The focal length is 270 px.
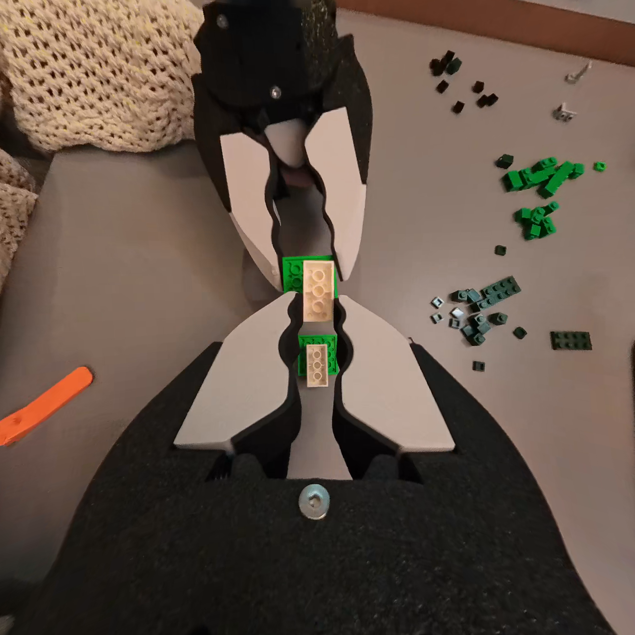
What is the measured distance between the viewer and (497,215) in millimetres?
251

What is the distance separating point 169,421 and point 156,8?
269 millimetres

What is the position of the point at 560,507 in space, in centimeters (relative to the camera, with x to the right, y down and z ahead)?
(19.4, 15.2, 21.2)

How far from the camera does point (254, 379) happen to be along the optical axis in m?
0.08

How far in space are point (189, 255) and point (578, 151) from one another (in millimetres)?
389

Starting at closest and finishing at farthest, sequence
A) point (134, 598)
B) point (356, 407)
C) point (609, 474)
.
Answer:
point (134, 598), point (356, 407), point (609, 474)

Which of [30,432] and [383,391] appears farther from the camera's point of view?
[30,432]

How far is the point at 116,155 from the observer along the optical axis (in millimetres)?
242

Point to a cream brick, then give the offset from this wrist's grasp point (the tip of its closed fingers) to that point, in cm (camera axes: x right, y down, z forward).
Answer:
[317, 292], offset (0.0, -0.4, -0.3)

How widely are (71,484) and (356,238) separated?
10.65 inches

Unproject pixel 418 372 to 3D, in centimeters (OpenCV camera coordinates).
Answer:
(3.1, 1.7, 8.3)

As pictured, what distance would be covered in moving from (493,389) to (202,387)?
9.38 inches

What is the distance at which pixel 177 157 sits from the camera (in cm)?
24.4

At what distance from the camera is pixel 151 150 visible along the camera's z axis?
23.6 centimetres

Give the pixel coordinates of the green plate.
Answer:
[292, 275]

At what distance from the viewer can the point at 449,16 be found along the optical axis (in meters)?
0.27

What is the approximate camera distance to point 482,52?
11.02 inches

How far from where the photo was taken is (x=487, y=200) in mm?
253

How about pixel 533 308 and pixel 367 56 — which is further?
pixel 367 56
